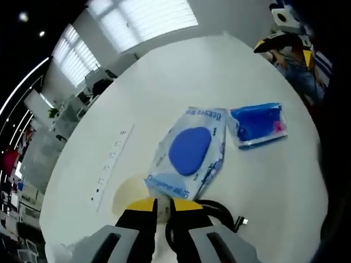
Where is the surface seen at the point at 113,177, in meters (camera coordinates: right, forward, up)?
(-0.176, 0.295, -0.129)

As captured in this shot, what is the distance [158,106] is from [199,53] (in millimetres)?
572

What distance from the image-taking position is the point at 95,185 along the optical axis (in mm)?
300

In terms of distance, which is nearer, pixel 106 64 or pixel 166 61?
pixel 166 61

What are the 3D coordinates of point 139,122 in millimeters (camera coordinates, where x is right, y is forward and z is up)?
(-124, 408, 34)

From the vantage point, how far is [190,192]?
0.622ft

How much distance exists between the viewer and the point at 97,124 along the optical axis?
58.4 cm

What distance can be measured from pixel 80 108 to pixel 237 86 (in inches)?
68.93

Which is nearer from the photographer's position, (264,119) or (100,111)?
(264,119)

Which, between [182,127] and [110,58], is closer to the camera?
[182,127]

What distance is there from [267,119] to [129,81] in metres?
0.896

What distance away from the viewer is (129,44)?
1.686 meters

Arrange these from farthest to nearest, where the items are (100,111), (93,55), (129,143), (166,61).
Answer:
(93,55), (166,61), (100,111), (129,143)

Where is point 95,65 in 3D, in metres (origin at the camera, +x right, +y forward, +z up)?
(-1.836, 2.057, 1.616)

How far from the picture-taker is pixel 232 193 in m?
0.175

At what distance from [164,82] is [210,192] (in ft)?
1.656

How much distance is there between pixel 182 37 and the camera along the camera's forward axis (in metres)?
1.527

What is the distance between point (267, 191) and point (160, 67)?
842 millimetres

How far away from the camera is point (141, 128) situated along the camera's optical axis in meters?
0.381

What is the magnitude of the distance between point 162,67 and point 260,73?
58.8 cm

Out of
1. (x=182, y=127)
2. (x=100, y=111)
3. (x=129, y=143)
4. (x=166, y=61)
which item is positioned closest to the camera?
(x=182, y=127)

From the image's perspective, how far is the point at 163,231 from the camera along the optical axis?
0.547ft

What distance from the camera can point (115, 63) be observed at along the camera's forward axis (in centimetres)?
199.7
